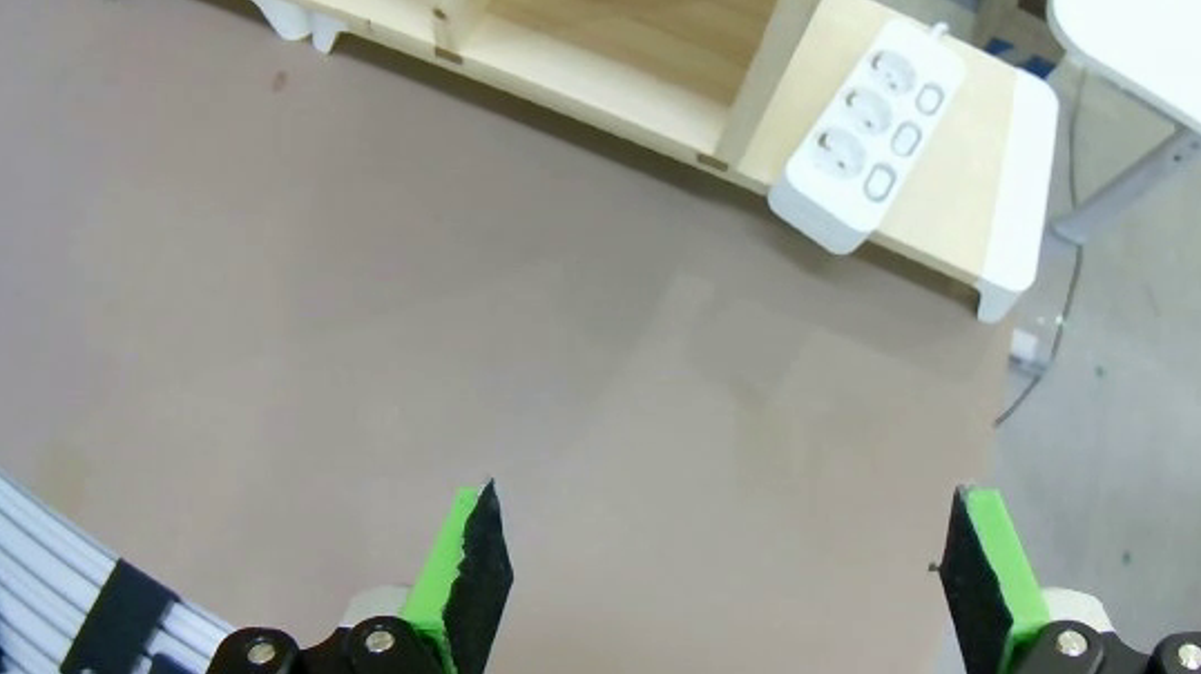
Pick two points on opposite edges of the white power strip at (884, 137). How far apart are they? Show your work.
True size ≈ 6.8 cm
Endpoints: (832, 101), (916, 160)
Size in the image = √((916 − 832)² + (160 − 101)²) = 103 px
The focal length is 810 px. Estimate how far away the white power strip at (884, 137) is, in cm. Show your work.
Depth = focal length × true size / size in the image = 810 × 6.8 / 103 = 53.5 cm
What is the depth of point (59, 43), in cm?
52.2
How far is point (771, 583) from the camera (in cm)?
49.5
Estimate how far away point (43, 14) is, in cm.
52.7
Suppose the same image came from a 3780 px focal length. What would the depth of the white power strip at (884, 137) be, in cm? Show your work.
Depth = focal length × true size / size in the image = 3780 × 6.8 / 103 = 249.6 cm
